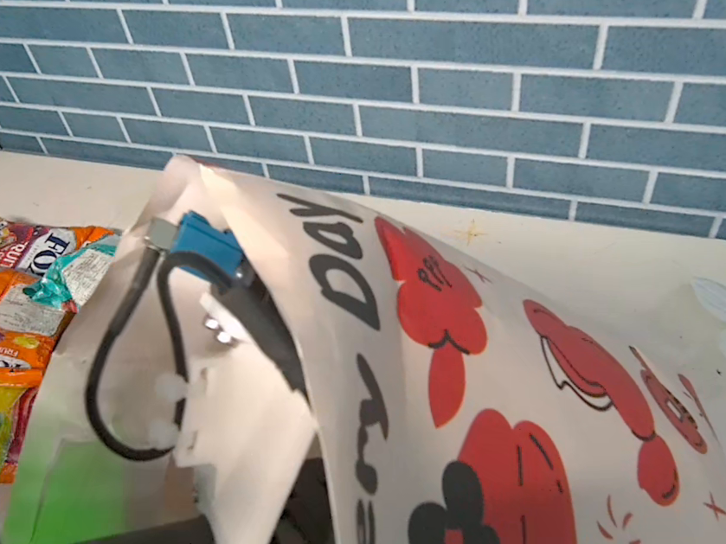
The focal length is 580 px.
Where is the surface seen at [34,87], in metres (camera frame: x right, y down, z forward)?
(-0.400, -0.208, 0.709)

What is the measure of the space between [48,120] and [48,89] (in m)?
0.048

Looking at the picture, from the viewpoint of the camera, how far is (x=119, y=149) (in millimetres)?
730

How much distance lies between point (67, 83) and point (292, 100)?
291 millimetres

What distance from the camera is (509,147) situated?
0.552m

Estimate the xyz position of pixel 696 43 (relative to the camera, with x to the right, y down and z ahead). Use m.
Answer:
(0.250, -0.160, 0.443)

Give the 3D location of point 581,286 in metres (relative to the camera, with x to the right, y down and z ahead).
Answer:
(0.188, 0.013, 0.504)

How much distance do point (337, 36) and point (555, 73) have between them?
0.640ft

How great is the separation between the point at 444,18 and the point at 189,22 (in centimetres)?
25.9

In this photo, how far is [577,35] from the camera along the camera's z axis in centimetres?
46.6

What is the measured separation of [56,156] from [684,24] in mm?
709

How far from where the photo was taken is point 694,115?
1.570ft

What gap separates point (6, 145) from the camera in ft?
2.603

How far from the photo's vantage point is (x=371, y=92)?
0.566 metres

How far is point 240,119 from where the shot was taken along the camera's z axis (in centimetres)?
64.2

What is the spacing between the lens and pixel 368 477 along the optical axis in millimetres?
96

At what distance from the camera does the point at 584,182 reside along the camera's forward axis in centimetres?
55.3

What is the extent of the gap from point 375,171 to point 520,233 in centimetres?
16.5
